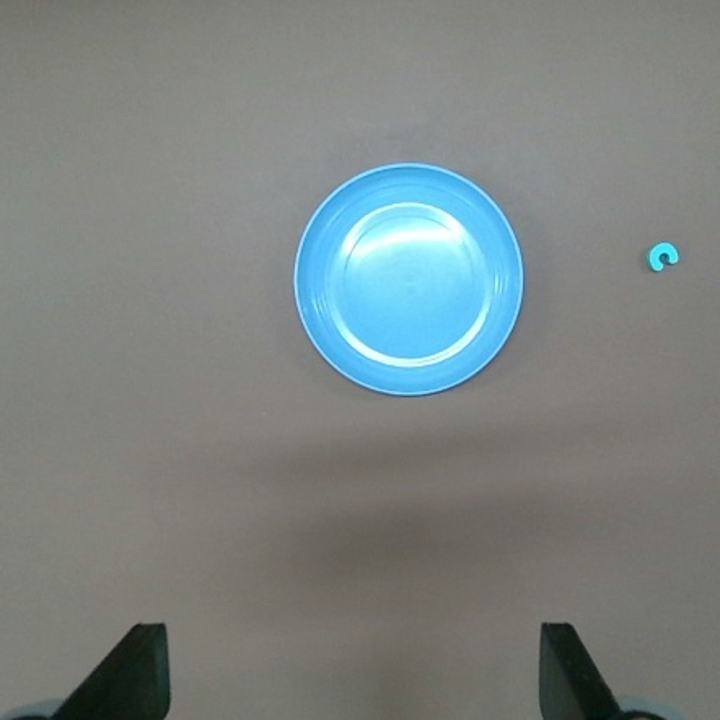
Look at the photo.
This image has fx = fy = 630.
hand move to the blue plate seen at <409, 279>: 22 mm right / 132 mm up / 411 mm forward
